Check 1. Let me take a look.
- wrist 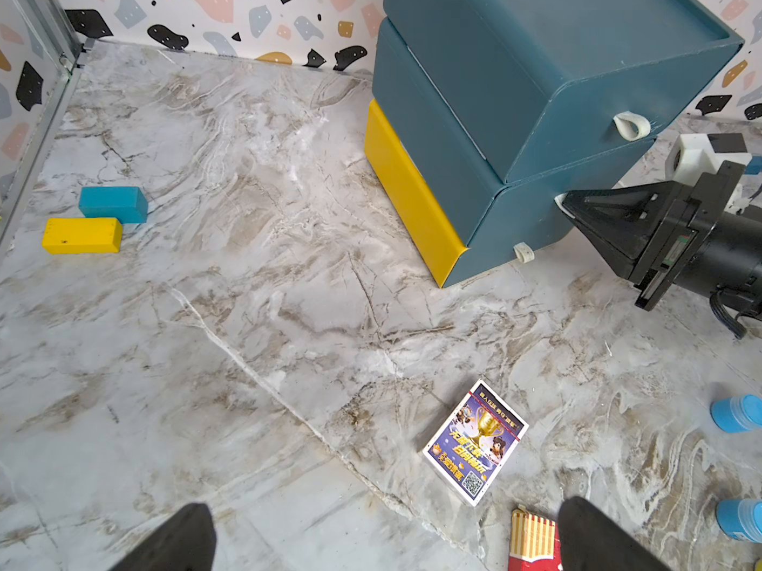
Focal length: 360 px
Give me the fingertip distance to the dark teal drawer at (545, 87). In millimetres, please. 223
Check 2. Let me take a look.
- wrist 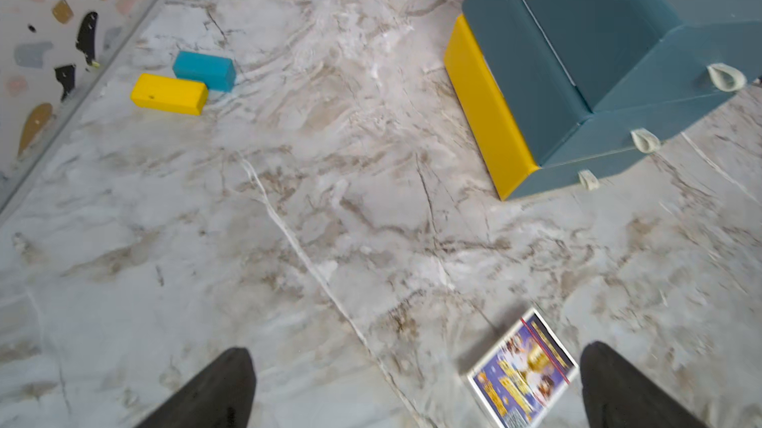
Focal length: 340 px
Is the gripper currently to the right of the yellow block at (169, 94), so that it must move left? Yep
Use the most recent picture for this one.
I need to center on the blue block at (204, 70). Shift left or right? left
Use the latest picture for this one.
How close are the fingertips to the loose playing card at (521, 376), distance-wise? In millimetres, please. 233
